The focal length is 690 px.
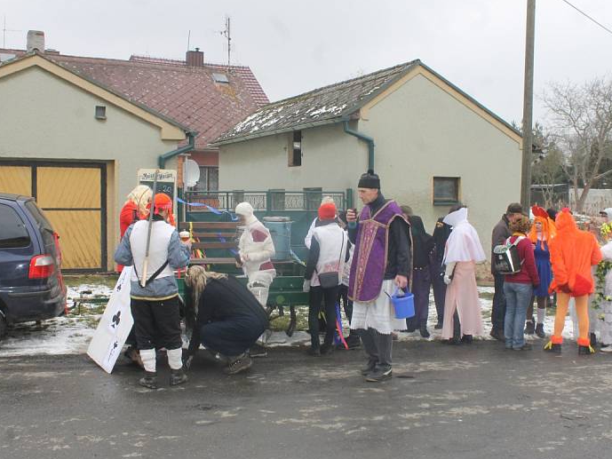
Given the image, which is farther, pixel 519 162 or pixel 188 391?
pixel 519 162

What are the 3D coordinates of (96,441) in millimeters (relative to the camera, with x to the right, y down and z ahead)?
(-1492, 1511, 4927)

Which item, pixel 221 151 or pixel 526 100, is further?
pixel 221 151

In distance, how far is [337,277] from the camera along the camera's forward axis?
777 centimetres

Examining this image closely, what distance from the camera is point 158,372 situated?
6.99 metres

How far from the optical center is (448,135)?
15542 mm

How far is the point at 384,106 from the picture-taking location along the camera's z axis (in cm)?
1479

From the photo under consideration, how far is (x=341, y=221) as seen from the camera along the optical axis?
9234 mm

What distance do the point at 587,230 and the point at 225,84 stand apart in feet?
79.1

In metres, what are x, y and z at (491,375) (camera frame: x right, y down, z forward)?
(1.92, 1.51, 7.17)

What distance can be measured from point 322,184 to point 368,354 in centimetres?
899

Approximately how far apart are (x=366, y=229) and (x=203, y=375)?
86.1 inches

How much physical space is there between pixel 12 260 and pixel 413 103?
989 centimetres

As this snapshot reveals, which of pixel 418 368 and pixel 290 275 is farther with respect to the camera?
pixel 290 275

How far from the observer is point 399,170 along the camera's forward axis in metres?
15.0

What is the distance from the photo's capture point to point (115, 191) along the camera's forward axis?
1357cm

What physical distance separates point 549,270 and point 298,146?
9.05 meters

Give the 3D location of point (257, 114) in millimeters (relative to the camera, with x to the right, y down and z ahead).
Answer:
(-1481, -3474, 21010)

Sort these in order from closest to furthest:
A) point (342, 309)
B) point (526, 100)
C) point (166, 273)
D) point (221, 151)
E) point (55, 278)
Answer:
point (166, 273), point (55, 278), point (342, 309), point (526, 100), point (221, 151)

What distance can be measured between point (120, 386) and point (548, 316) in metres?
7.31

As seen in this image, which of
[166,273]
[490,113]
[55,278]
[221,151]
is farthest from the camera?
[221,151]

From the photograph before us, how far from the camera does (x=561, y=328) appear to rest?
8448 millimetres

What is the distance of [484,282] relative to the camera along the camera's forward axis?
50.5 feet
